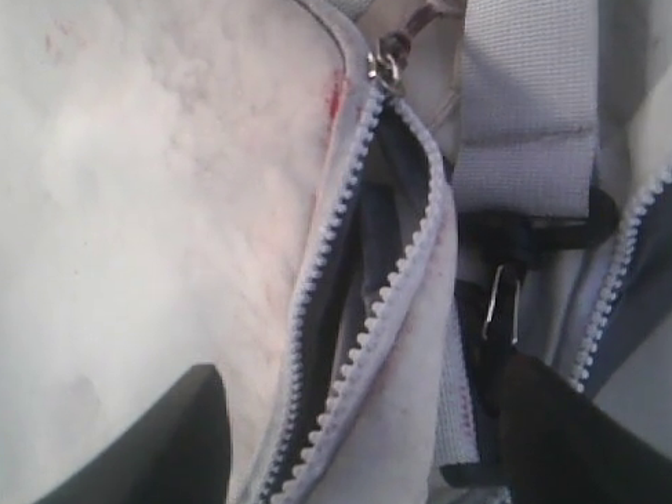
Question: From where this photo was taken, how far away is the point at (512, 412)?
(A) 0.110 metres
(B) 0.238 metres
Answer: A

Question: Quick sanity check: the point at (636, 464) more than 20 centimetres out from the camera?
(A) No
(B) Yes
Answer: A

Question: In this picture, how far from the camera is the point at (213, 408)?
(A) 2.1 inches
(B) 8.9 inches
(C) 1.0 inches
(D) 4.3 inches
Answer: D

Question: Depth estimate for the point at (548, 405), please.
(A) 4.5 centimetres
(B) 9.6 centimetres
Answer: B

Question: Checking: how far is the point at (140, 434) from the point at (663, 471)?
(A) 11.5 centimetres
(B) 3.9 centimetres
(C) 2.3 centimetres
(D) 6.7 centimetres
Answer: D

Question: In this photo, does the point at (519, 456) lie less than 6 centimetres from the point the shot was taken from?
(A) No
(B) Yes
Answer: A

